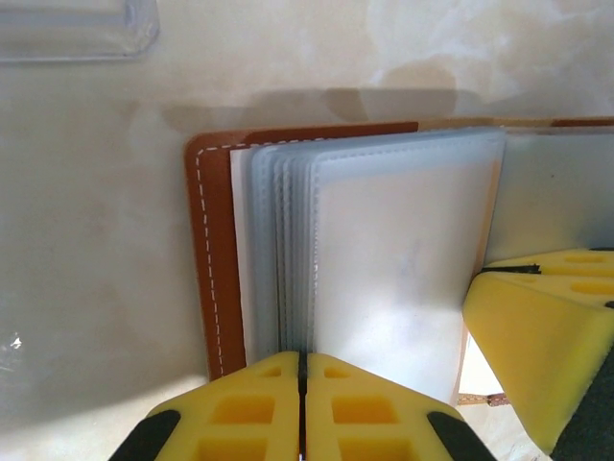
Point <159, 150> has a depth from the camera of 0.08 meters.
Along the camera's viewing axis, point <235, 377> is 0.08 meters out.
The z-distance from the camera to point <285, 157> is 0.08 meters.
